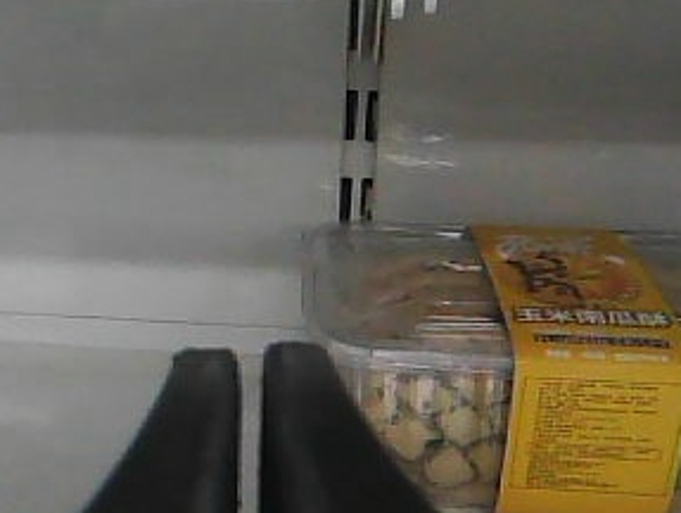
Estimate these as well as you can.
In this image, the depth of the surface at [497, 298] is roughly 0.54 m.
In this image, the depth of the surface at [371, 148] is roughly 0.63 m.
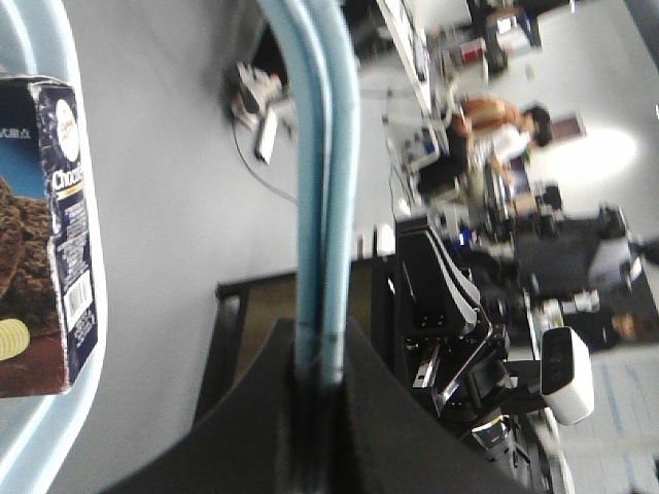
In this image, the depth of the surface at [340, 201] is roughly 0.09 m.
In this image, the depth of the surface at [301, 220] is roughly 0.09 m.
